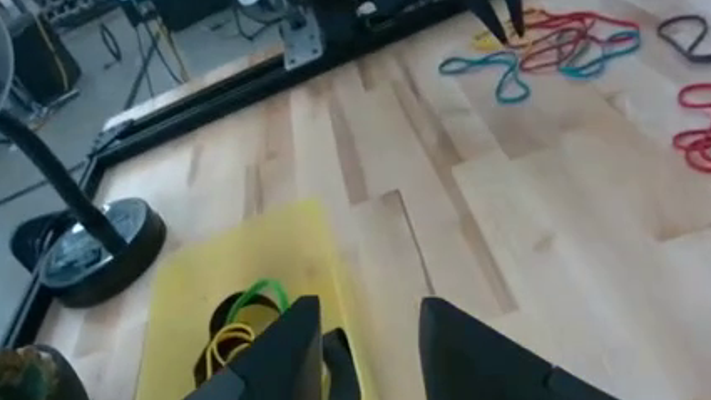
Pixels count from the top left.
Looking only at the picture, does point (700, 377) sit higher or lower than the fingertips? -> In the picture, point (700, 377) appears lower than the fingertips.
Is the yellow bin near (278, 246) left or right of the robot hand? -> Hmm, left.
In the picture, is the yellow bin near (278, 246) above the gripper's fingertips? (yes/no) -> Yes.
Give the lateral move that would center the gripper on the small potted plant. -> Around 194 millimeters left.
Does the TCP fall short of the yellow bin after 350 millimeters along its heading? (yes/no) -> No.
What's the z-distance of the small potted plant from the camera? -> The small potted plant sits about 319 millimeters away.
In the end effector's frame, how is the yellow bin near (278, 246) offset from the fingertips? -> It's 43 millimeters left, 94 millimeters down and 270 millimeters forward in the gripper's frame.
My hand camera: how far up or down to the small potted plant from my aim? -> 144 millimeters down in the wrist view.
